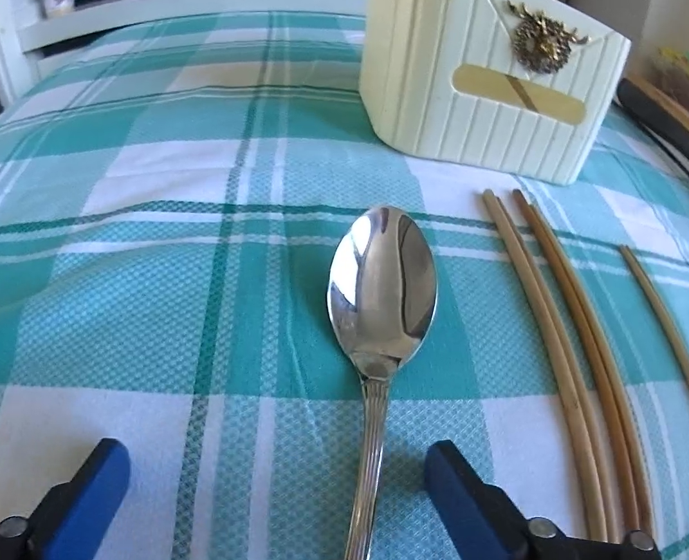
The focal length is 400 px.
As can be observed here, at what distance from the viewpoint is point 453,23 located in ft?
0.572

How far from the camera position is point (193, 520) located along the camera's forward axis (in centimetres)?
9.1

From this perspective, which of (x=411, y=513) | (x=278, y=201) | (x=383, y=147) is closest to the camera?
(x=411, y=513)

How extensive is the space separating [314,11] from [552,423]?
639mm

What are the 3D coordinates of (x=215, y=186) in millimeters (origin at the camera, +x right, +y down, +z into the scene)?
(-64, -49, 192)

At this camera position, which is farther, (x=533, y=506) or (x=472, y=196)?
(x=472, y=196)

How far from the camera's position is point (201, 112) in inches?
9.99

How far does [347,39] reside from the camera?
17.37 inches

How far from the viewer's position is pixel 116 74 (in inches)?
12.82

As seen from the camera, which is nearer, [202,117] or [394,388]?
[394,388]

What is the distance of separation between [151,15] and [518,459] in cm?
71.6

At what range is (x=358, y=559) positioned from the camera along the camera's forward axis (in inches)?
3.55

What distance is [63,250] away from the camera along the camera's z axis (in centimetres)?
15.2

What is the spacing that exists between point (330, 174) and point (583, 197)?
0.190 m

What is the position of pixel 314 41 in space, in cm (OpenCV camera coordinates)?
(-2.3, -29.0, 41.9)

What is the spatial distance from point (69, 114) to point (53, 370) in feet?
0.858

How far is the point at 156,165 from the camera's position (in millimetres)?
203

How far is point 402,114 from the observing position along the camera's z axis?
0.222 metres

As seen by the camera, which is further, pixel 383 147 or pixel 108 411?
pixel 383 147

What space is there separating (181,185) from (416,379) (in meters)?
0.149

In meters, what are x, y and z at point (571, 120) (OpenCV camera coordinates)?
(0.152, -0.108, 0.215)

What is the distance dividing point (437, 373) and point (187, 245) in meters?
0.114

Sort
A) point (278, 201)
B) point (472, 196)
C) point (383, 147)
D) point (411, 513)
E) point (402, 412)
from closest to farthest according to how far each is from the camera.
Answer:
point (411, 513) < point (402, 412) < point (278, 201) < point (472, 196) < point (383, 147)
